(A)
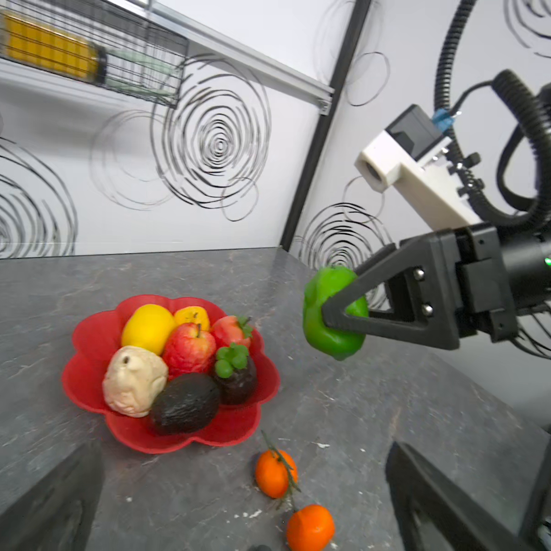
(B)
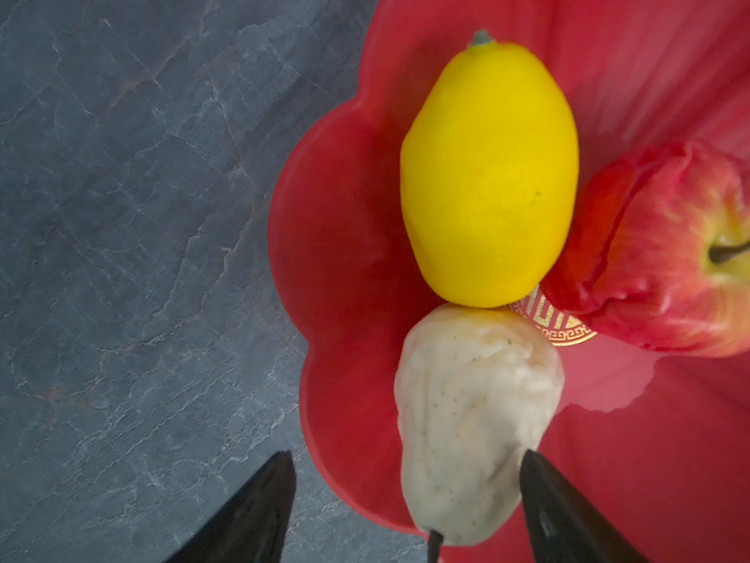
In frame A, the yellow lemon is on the left.
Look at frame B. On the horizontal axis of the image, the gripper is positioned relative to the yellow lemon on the left.
